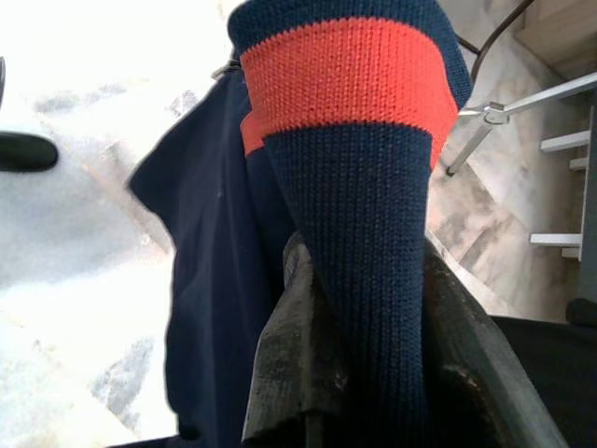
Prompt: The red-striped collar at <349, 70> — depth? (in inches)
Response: About 2.3 inches.

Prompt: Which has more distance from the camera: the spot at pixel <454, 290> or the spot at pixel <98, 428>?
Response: The spot at pixel <98, 428>.

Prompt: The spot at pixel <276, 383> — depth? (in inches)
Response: About 2.2 inches.

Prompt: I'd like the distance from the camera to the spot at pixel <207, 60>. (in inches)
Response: About 32.1 inches.

